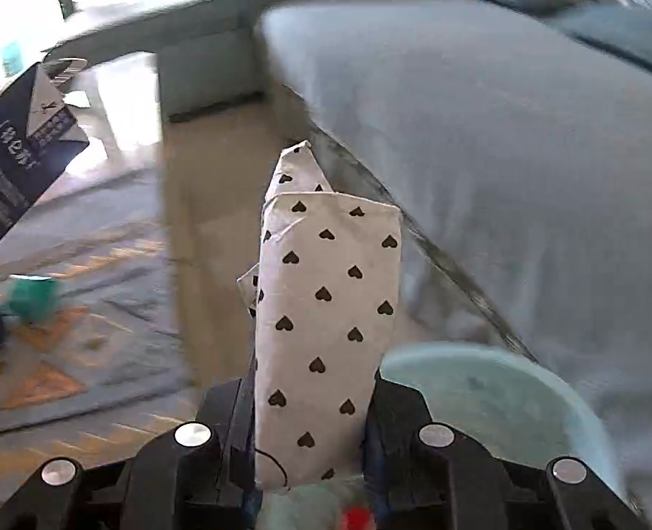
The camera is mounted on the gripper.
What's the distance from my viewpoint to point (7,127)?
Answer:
Maybe 10.5 centimeters.
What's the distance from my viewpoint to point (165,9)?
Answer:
Maybe 115.5 centimeters.
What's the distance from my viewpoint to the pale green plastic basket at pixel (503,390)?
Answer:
Maybe 35.2 centimeters.
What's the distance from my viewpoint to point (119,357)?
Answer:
Maybe 30.2 centimeters.
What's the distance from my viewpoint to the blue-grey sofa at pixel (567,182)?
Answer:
Maybe 37.7 centimeters.
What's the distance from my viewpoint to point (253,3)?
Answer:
Maybe 110.4 centimeters.
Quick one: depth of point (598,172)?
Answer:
I'd estimate 36.9 centimeters.
